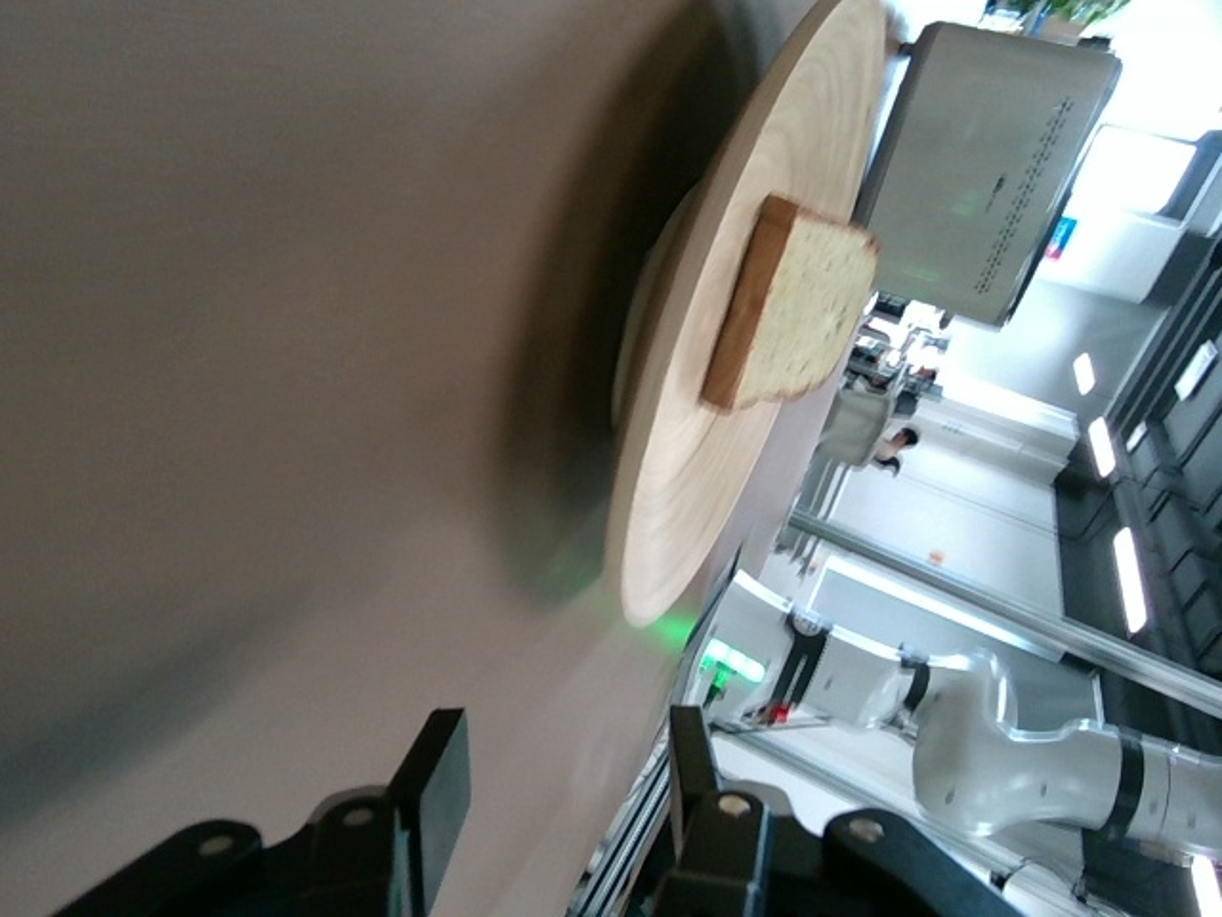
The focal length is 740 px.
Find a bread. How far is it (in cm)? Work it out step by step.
Location: (804, 287)
Endpoints: (766, 399), (826, 218)
Size in pixels = √((826 - 766)² + (399 - 218)²) = 191 px
Physical size ≈ 9.7 cm
Distance from the camera = focal length · physical size / size in pixels = 740 · 9.7 / 191 = 37.6 cm
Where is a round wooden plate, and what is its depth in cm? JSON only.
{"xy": [804, 132], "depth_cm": 34.0}
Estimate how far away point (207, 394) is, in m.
0.137
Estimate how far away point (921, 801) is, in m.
0.839
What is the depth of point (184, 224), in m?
0.120
